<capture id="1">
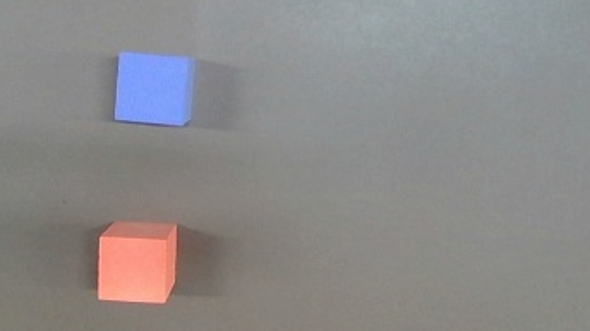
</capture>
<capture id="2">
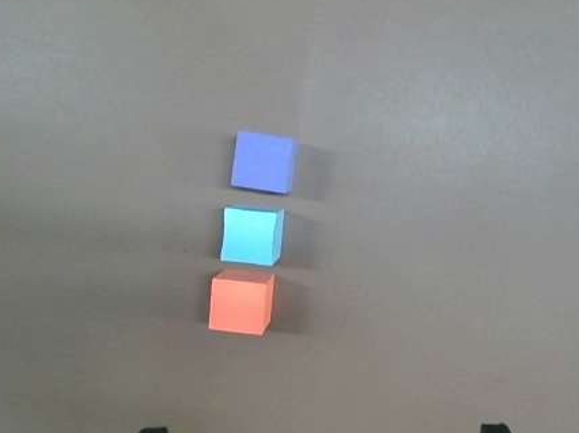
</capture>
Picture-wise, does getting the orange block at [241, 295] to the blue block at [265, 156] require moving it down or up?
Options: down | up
up
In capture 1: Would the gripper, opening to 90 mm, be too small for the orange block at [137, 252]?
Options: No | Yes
No
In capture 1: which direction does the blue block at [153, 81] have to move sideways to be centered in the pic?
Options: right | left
right
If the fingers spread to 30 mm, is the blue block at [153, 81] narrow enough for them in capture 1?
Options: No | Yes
No
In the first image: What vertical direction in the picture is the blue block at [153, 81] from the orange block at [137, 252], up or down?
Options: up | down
up
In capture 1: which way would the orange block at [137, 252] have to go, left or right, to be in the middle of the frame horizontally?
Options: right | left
right
